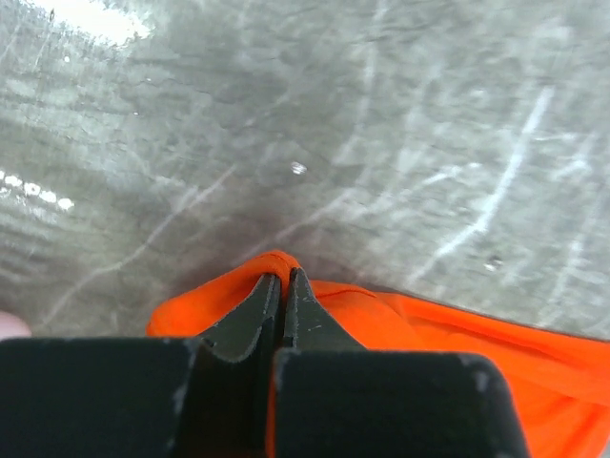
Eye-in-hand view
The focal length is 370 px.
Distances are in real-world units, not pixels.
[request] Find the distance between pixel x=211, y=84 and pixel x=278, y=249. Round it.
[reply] 10 cm
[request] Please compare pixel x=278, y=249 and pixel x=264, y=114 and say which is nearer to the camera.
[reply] Pixel x=264, y=114
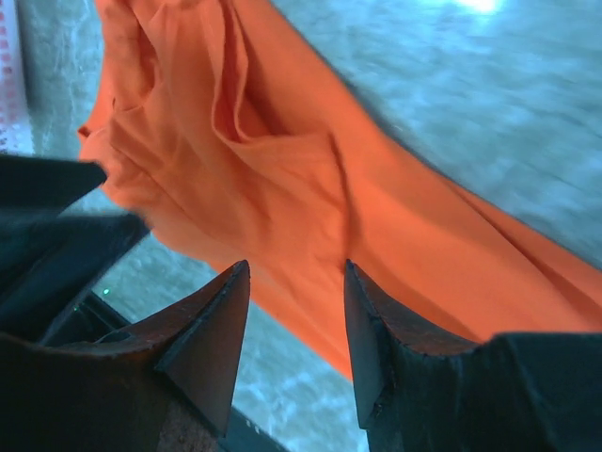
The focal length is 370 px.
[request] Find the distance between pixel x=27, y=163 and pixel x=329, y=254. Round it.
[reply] 18 cm
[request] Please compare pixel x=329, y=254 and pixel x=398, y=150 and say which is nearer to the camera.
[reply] Pixel x=398, y=150
